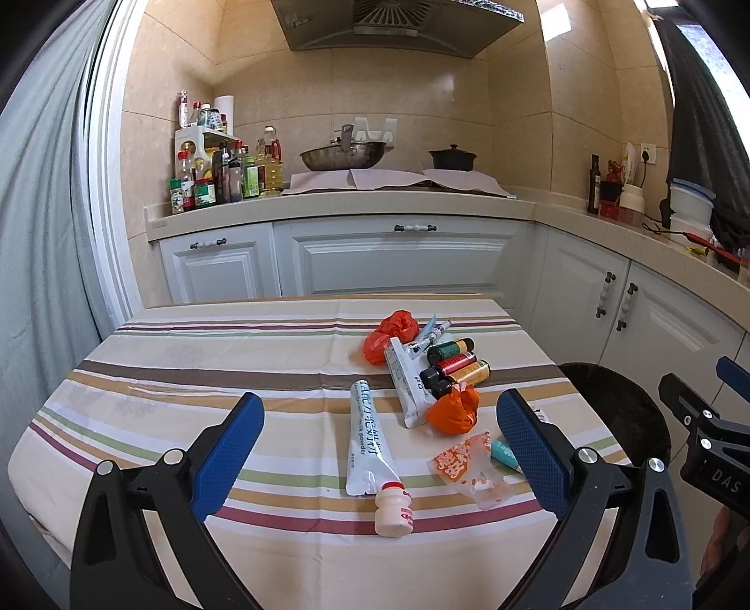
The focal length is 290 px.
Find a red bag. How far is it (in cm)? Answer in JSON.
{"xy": [399, 324], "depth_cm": 35.0}
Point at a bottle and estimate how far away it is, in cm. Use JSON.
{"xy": [394, 520], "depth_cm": 15.0}
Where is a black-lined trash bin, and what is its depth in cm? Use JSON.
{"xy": [603, 382], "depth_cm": 40.9}
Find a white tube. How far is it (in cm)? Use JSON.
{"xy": [368, 468], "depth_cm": 20.1}
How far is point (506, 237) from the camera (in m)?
0.818
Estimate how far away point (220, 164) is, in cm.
68.7
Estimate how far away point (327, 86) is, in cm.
96.4
